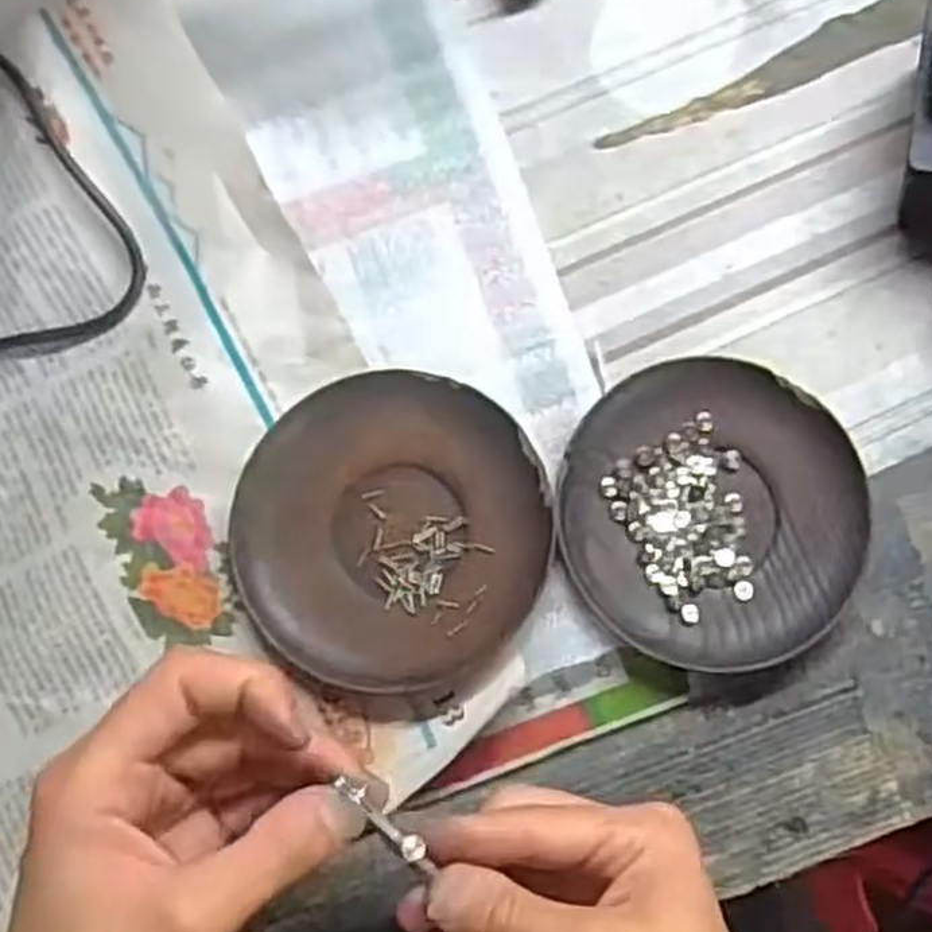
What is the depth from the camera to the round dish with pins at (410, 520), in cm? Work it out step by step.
Edge pixels: (410, 369), (412, 711)
Actual size across the line of sight ~ 12.8 cm
Size in the image = sqrt((412 - 410)**2 + (711 - 369)**2) = 342 px
Focal length ~ 1020 px
Distance from the camera = focal length * actual size / size in the image = 1020 * 12.8 / 342 = 38.2 cm
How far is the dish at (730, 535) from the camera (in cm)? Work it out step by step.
Edge pixels: (714, 356), (714, 675)
Actual size across the line of sight ~ 12.2 cm
Size in the image = 675 - 356 = 319 px
Distance from the camera = focal length * actual size / size in the image = 1020 * 12.2 / 319 = 39.0 cm
